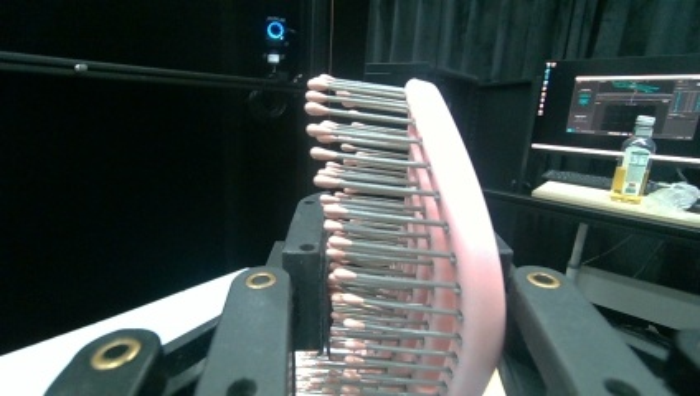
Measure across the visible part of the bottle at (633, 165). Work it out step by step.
Physical size ≈ 24.2 cm
Opposite edges: (624, 201), (646, 116)
Size in pixels = √((646 - 624)² + (201 - 116)²) = 88 px
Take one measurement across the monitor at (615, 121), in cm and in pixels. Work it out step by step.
Physical size ≈ 34.3 cm
Opposite edges: (615, 58), (615, 157)
Size in pixels = 157 - 58 = 99 px
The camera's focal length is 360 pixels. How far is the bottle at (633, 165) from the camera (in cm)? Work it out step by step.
Depth = focal length · physical size / size in pixels = 360 · 24.2 / 88 = 99.0 cm
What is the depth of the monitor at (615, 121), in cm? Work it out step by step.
Depth = focal length · physical size / size in pixels = 360 · 34.3 / 99 = 124.7 cm
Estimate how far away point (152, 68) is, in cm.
101.3
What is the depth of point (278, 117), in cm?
144.6
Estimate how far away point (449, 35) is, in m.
1.972
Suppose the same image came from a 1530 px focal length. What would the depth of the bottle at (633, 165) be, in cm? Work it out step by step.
Depth = focal length · physical size / size in pixels = 1530 · 24.2 / 88 = 420.8 cm
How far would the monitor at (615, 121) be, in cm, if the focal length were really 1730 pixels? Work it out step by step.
Depth = focal length · physical size / size in pixels = 1730 · 34.3 / 99 = 599.4 cm
